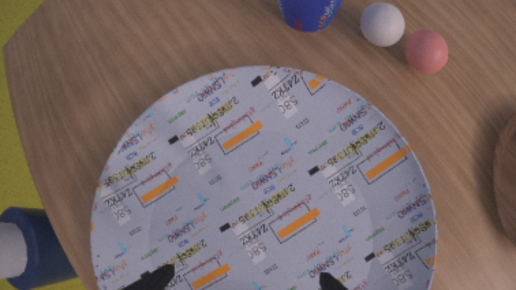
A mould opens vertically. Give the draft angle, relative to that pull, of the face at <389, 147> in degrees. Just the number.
57

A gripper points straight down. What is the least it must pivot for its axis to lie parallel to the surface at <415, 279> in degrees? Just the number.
57

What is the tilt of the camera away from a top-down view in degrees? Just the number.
15

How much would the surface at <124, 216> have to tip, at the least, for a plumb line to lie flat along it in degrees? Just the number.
67

